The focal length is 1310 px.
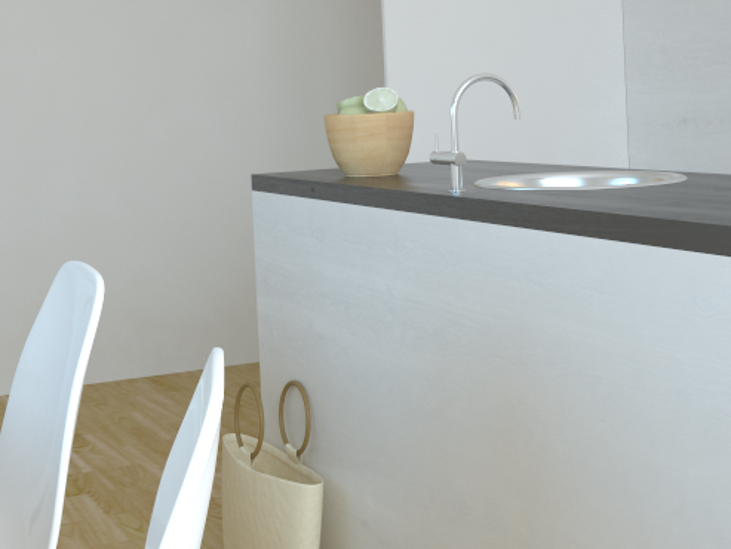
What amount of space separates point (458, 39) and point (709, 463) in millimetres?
2816

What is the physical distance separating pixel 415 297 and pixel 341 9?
3.42 m

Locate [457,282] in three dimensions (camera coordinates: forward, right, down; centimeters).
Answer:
(235, 16, 1)

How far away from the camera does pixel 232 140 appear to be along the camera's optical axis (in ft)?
18.2

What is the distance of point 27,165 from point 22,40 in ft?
1.63

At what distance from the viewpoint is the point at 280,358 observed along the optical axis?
314 centimetres

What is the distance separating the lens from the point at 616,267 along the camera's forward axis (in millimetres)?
1935

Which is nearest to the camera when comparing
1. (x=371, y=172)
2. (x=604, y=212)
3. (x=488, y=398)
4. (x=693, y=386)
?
(x=693, y=386)

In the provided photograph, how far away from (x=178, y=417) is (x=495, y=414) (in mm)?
2660

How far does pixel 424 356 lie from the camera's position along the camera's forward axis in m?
2.49

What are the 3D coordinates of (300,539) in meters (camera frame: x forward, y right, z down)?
(2.84, -0.14, 0.55)

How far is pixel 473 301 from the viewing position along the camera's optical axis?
231 cm

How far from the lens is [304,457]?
3065 millimetres

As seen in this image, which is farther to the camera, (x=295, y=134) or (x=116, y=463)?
(x=295, y=134)

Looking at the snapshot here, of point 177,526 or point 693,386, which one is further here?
point 693,386

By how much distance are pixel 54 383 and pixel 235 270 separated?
11.7ft

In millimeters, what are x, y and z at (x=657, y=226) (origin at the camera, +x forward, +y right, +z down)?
(1839, 401, -68)

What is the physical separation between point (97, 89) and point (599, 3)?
203 cm

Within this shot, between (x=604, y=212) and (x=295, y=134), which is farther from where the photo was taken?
(x=295, y=134)

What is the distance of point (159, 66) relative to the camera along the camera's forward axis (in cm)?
535

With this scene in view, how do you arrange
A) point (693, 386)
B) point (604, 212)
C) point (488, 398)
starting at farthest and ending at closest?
point (488, 398), point (604, 212), point (693, 386)

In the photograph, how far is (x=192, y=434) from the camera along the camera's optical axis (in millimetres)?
1349

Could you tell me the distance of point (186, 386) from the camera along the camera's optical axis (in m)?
5.27
